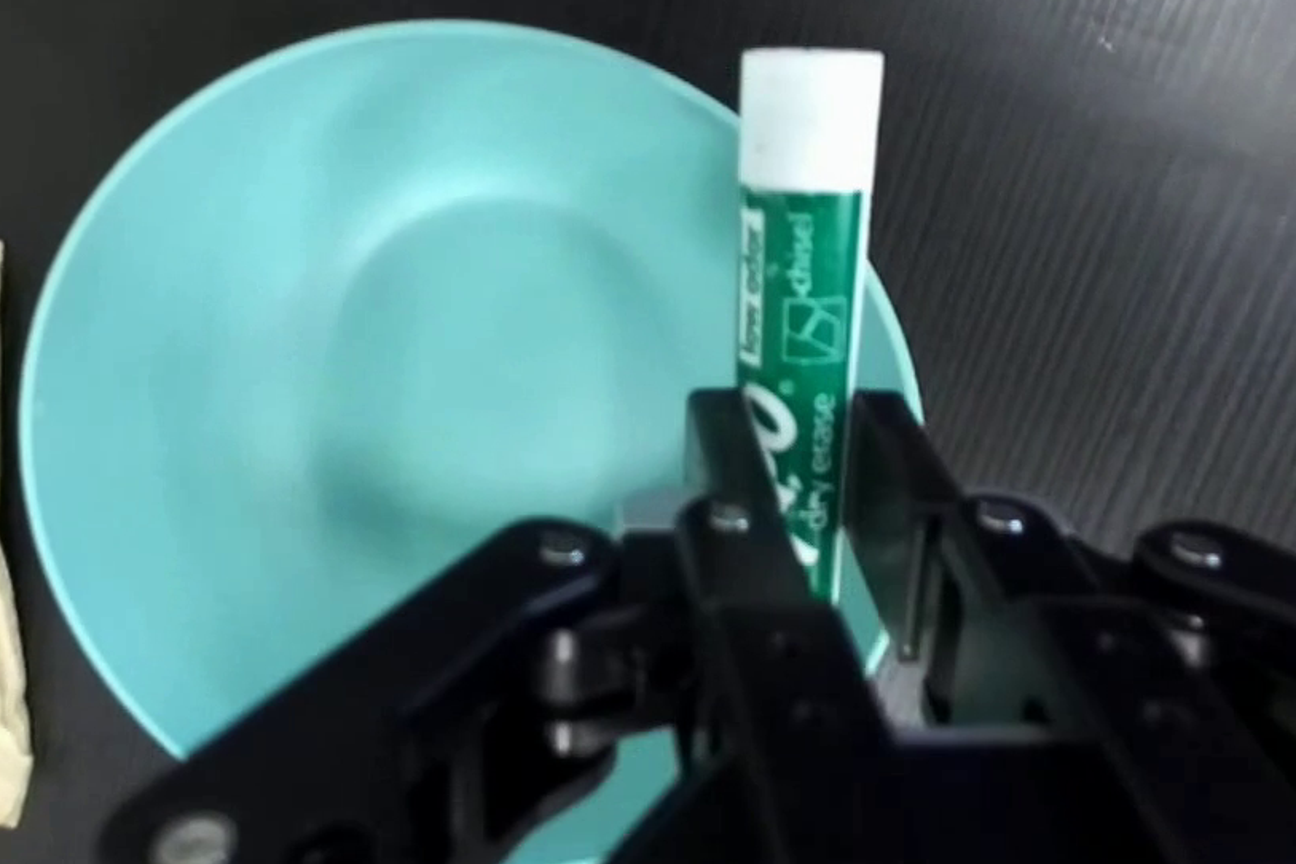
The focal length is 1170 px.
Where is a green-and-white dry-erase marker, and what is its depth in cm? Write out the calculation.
Pixel: (809, 257)
Endpoints: (740, 314), (859, 323)
Size in pixels = √((859 − 740)² + (323 − 314)²) = 119 px
Actual size ≈ 1.7 cm
Distance from the camera = focal length × actual size ÷ size in pixels = 1170 × 1.7 ÷ 119 = 16.7 cm
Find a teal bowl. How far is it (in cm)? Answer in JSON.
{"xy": [461, 351], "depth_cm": 29.4}
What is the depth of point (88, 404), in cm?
25.5
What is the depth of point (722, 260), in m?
0.271
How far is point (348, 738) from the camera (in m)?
0.093
